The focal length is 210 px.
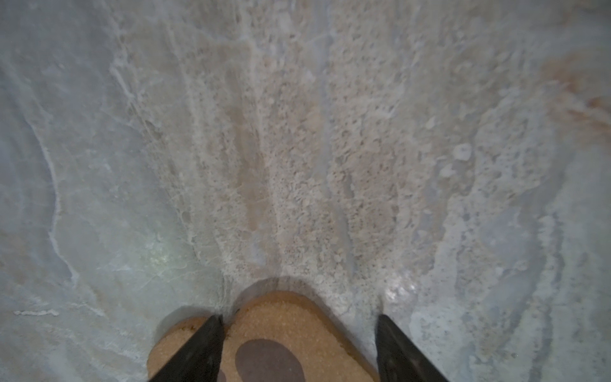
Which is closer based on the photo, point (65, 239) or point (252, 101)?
point (252, 101)

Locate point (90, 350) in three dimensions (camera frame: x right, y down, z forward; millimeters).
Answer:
(-112, 74, 118)

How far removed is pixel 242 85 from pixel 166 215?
0.196 ft

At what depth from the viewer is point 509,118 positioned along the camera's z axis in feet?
0.24

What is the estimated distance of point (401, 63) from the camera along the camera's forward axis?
71mm

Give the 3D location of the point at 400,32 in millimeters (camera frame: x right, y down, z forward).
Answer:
(34, -53, 69)

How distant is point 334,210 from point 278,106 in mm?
43

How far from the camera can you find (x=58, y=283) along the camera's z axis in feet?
0.35

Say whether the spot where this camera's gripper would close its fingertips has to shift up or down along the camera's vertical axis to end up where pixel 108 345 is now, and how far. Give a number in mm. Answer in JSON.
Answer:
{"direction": "down", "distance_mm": 20}

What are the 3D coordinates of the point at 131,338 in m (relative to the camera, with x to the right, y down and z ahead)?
(-0.085, 0.065, 0.113)

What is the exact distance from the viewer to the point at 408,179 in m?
0.08

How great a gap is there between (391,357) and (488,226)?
0.192 feet

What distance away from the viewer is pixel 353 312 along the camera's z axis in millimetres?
96

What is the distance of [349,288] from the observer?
0.09 m

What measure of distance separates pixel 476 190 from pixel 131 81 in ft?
0.44

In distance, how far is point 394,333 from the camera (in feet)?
0.26

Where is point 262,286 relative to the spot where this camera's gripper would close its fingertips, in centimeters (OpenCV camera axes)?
(-1.3, -1.6, 0.3)

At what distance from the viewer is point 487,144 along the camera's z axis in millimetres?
75

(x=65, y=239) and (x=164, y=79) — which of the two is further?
(x=65, y=239)

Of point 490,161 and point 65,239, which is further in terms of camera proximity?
point 65,239

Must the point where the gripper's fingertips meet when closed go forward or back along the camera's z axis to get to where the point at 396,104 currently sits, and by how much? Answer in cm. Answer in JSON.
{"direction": "back", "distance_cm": 2.0}

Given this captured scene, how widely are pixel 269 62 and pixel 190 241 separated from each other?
7.4 cm

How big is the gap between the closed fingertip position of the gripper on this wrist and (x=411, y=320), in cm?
5.3

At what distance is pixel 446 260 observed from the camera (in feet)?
0.28

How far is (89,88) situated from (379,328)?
5.72 inches
